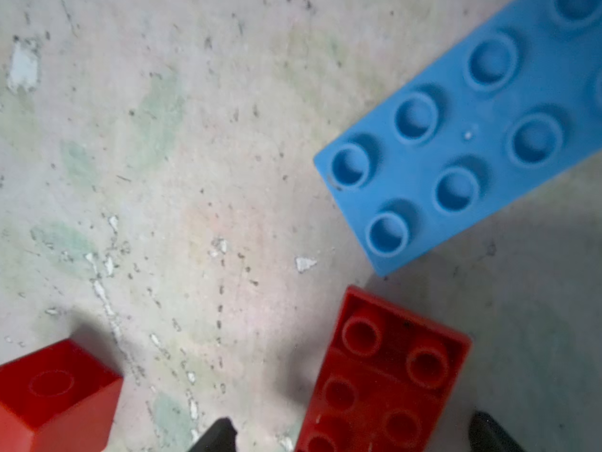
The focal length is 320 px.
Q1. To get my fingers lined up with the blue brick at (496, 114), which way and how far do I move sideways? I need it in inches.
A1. Looks like 1.2 in to the right.

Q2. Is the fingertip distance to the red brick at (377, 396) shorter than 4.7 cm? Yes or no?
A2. yes

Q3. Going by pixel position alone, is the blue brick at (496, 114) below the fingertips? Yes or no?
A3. No.

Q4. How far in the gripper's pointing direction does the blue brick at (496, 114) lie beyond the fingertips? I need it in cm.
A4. Estimated 0.5 cm.

